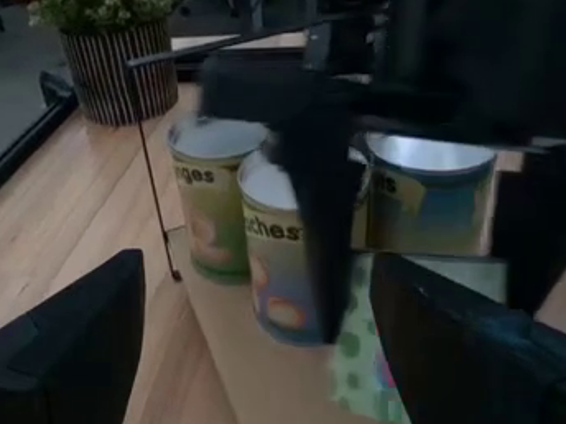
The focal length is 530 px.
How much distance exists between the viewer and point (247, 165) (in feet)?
0.940

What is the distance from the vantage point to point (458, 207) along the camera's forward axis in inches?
11.12

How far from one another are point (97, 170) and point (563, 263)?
47.3cm

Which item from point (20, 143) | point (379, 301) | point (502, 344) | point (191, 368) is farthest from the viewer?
point (20, 143)

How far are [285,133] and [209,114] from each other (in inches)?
0.97

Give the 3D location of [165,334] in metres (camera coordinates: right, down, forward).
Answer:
(-0.085, 0.088, 0.379)

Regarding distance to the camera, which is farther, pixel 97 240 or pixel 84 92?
pixel 84 92

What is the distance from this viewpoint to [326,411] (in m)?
0.282

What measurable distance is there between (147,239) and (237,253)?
6.23 inches

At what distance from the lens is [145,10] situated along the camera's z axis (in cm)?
55.9

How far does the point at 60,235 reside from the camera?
472mm

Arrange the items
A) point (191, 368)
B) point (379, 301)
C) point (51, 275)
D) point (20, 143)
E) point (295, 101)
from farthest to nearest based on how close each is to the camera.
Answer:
point (20, 143) > point (51, 275) > point (191, 368) > point (295, 101) > point (379, 301)

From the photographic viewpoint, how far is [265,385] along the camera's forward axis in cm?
29.5

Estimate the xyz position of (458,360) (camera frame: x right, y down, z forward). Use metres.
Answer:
(0.025, 0.021, 0.081)

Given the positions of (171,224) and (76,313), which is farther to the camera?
(171,224)

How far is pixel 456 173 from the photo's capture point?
0.888 feet

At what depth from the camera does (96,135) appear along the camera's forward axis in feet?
2.053

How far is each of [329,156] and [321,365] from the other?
0.166 metres

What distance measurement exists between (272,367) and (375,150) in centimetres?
13.3

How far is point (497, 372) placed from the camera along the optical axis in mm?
73

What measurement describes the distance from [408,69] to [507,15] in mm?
35

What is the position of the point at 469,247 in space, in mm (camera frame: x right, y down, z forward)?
(100, 19, 304)

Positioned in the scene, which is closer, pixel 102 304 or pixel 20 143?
pixel 102 304
